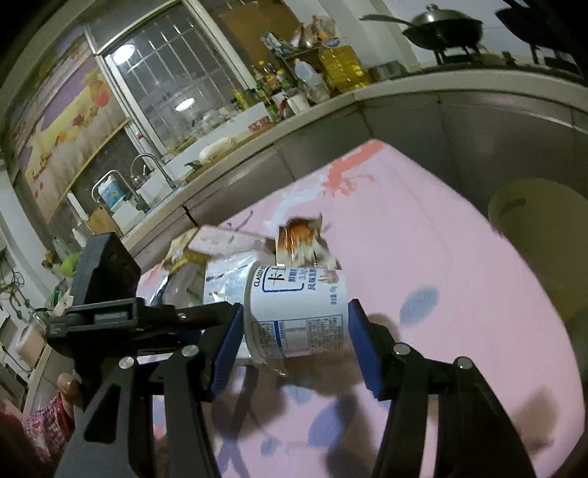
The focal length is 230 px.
Is the white yogurt cup @ (297,313) nearer to the camera than the orange wrapper @ (301,242), or the other way round?
Answer: Going with the white yogurt cup.
Which object, the spot at (328,120) or the spot at (305,411), has more distance to the camera?
Answer: The spot at (328,120) sits farther back.
Out of the spot at (261,167) and the spot at (325,437), which is closer in?
Answer: The spot at (325,437).
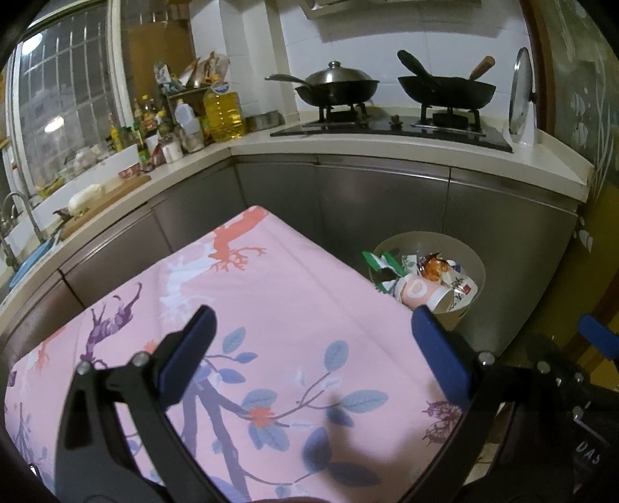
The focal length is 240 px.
Is the pink floral tablecloth @ (271,310) nearer to the camera than the kitchen counter @ (387,145), or the other way round?
Answer: Going with the pink floral tablecloth.
Which object, the gas stove @ (391,124) or the spot at (289,373), has more distance to the camera?
Answer: The gas stove @ (391,124) sits farther back.
Out of the spot at (237,315) and the spot at (467,80), which is closer in?
Answer: The spot at (237,315).
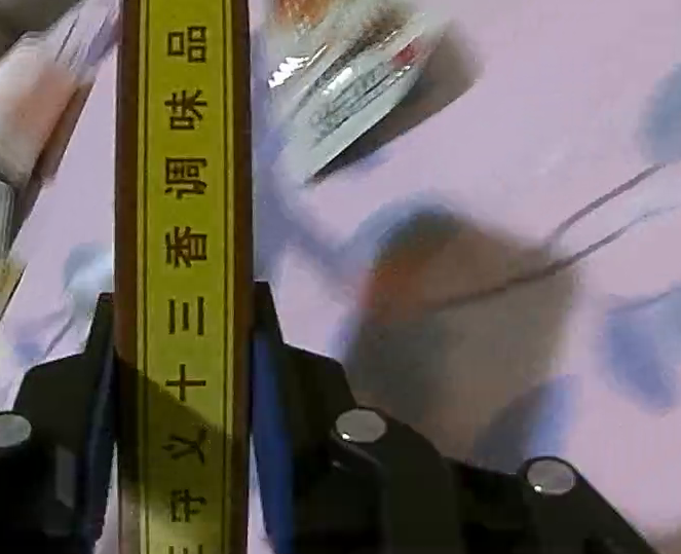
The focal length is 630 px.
Is the spot at (654,316) nearer to the camera than the box @ (183,275), or the other way round?
Answer: Going with the box @ (183,275).
Which object, the spot at (268,370) or the spot at (279,97), has more distance to the camera?
Answer: The spot at (279,97) sits farther back.
Out of the spot at (328,307) and the spot at (61,242), which is closer in?
Answer: The spot at (328,307).
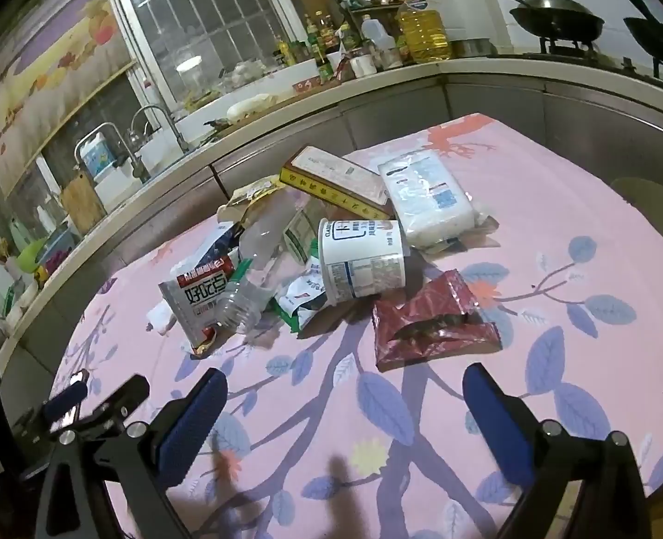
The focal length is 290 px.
Is the spot at (306,438) nearer to the camera than the spot at (177,117), or the other way round?
Answer: Going with the spot at (306,438).
Which object, the pink leaf-print tablecloth @ (548,159) or the white tissue pack @ (428,196), has more distance to the camera?
Answer: The pink leaf-print tablecloth sits farther back.
Out of the long yellow box @ (335,178) and the spot at (180,79), which is closer in?
Answer: The long yellow box @ (335,178).
